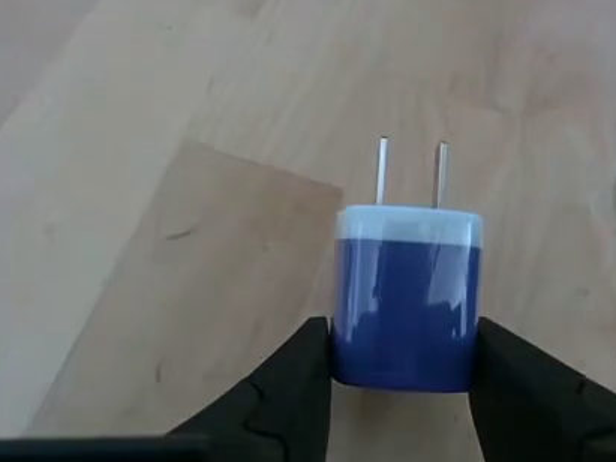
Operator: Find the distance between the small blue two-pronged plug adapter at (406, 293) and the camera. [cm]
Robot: 9.2 centimeters.
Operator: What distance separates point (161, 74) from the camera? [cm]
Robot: 15.2 centimeters.
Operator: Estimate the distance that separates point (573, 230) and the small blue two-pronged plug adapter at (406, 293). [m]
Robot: 0.071 meters.
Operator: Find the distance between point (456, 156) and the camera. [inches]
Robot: 5.6 inches.
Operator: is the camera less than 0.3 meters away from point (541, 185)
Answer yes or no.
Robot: Yes.
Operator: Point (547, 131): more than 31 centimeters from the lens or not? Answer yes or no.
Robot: No.
